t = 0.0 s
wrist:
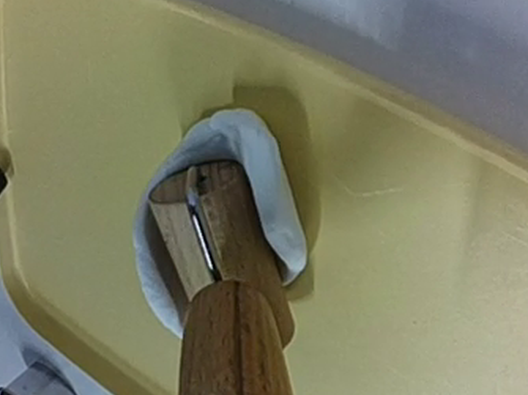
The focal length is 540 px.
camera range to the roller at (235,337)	111 millimetres
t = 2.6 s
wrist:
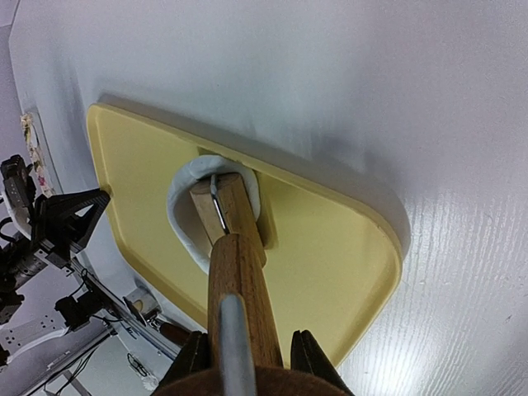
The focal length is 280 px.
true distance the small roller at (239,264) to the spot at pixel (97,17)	240 millimetres
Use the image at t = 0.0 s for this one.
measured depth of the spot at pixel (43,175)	237 millimetres
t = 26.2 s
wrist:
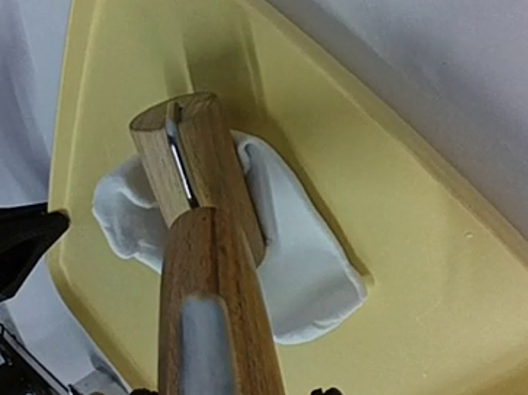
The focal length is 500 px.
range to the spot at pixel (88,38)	205 millimetres
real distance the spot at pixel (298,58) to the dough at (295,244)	59 millimetres
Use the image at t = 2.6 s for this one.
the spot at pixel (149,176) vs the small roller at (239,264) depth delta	121 millimetres
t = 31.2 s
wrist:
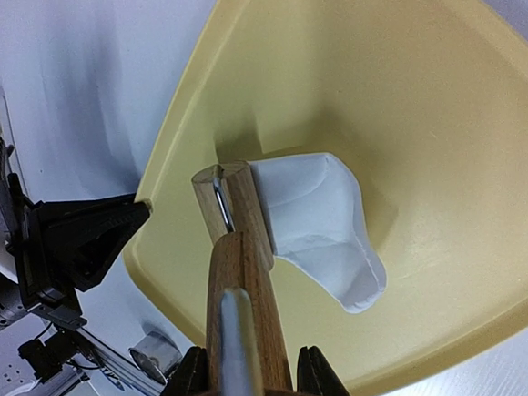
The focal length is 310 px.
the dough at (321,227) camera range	139 millimetres
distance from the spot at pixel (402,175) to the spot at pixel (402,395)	169 millimetres
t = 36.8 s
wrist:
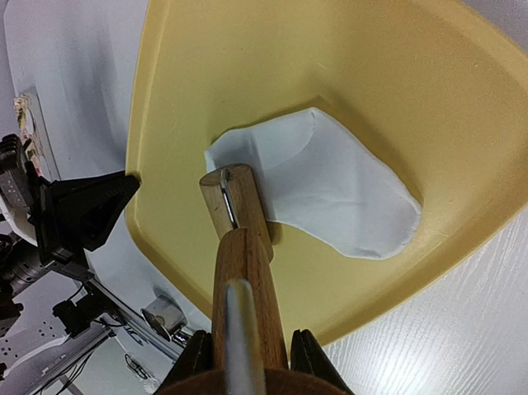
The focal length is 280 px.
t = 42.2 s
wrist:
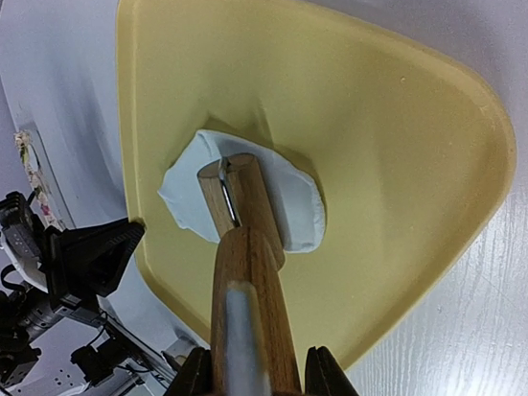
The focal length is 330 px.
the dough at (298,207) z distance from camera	154 millimetres
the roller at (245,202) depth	138 millimetres
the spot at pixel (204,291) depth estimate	279 millimetres
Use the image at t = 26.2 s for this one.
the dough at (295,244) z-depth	160 millimetres
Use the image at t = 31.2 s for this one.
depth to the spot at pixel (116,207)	209 millimetres
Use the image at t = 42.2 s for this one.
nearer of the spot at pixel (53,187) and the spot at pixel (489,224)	the spot at pixel (489,224)
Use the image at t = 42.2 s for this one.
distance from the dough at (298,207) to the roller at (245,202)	29 millimetres
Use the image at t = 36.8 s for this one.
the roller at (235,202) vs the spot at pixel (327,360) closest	the spot at pixel (327,360)
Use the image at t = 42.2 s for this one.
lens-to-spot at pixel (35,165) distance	522 millimetres
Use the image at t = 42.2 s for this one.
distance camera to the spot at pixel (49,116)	360 millimetres
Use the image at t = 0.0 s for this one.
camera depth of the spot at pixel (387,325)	171 millimetres
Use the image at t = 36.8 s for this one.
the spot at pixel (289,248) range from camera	175 millimetres
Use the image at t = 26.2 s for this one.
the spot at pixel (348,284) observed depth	158 millimetres
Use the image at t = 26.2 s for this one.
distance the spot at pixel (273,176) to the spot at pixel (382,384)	91 millimetres
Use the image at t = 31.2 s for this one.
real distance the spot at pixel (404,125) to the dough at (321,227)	57 millimetres
